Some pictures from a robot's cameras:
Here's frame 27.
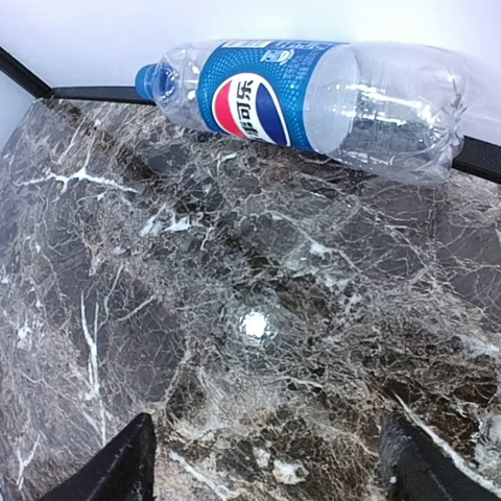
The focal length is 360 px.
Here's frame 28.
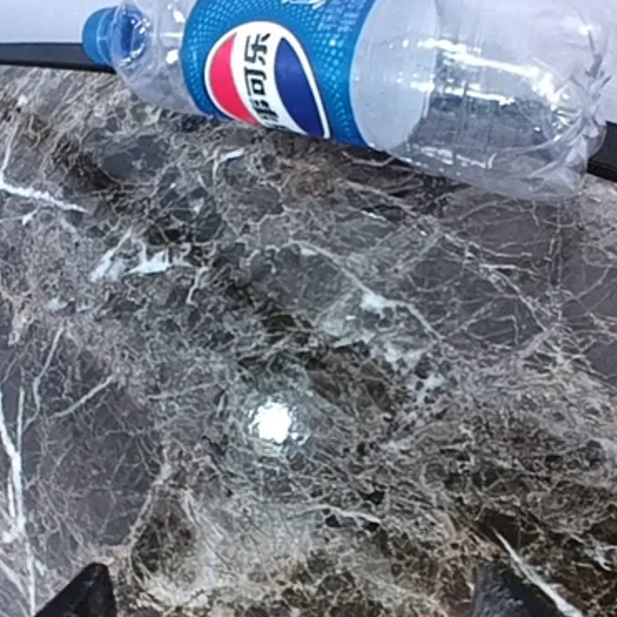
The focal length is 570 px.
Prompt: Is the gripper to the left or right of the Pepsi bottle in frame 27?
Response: left

